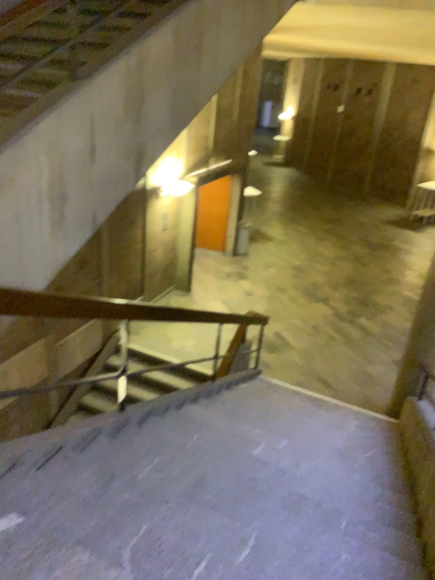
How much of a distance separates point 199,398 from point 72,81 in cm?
293

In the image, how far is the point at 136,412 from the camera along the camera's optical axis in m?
3.52

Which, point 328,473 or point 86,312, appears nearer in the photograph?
point 86,312

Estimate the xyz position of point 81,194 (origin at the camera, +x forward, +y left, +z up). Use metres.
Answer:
(2.61, 0.73, 0.48)

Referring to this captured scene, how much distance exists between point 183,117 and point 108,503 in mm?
2555

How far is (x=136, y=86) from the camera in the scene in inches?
112

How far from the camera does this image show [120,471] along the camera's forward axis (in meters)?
2.57

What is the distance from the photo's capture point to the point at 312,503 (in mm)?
2814

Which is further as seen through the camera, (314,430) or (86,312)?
(314,430)

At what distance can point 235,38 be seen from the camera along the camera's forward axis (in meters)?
3.93

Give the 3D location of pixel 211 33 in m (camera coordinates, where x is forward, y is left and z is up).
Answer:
(3.51, 0.04, 1.80)

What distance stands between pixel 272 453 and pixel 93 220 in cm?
208

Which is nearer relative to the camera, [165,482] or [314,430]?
[165,482]

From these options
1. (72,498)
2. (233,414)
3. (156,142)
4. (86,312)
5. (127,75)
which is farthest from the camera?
(233,414)

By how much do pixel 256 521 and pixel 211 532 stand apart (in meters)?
0.33

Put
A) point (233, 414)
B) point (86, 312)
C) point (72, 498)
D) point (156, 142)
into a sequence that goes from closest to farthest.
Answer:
point (72, 498), point (86, 312), point (156, 142), point (233, 414)

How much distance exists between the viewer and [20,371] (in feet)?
7.50

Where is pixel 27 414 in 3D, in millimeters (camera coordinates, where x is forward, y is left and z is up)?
(2424, 946, -654)

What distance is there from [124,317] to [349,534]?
5.44ft

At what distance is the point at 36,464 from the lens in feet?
7.59

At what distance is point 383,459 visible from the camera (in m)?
4.15

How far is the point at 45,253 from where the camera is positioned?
96.3 inches

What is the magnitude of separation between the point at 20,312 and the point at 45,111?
0.95 m
